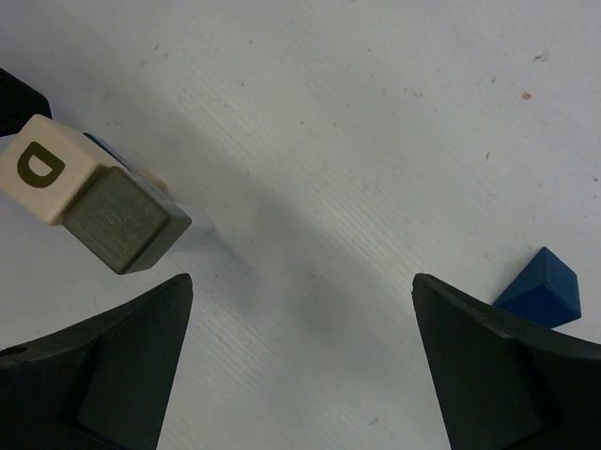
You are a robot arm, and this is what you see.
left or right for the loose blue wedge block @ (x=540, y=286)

Right

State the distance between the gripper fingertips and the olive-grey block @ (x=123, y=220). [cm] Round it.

7 cm

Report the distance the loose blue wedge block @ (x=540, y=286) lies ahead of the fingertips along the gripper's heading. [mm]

28 mm

